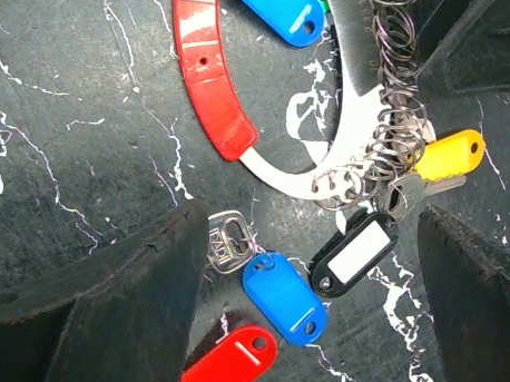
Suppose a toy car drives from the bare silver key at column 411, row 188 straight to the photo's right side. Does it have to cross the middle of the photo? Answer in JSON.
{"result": "no"}
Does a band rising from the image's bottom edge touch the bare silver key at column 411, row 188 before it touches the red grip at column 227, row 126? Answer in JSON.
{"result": "yes"}
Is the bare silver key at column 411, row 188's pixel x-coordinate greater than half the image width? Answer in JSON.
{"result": "yes"}
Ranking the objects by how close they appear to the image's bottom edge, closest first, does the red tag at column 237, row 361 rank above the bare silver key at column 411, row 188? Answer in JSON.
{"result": "yes"}
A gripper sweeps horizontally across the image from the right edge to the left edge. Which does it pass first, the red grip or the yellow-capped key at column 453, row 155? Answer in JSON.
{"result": "the yellow-capped key"}
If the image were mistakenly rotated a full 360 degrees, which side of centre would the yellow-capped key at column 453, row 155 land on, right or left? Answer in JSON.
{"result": "right"}
